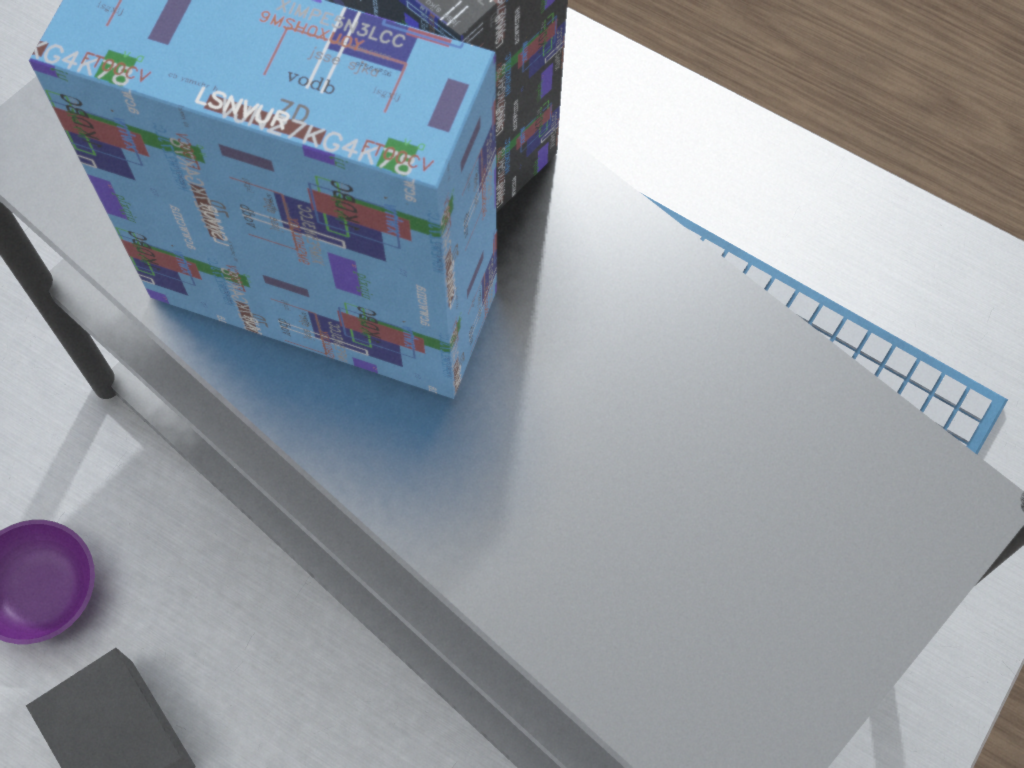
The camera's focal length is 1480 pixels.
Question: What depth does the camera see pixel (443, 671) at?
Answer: Roughly 0.933 m.

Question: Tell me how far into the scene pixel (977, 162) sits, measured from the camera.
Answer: Roughly 1.825 m.

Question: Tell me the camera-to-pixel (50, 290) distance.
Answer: Roughly 0.865 m.

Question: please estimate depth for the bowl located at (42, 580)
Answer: Roughly 0.966 m.

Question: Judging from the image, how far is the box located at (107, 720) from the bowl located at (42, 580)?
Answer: Roughly 0.122 m.

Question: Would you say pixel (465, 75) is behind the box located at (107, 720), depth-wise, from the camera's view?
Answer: No.

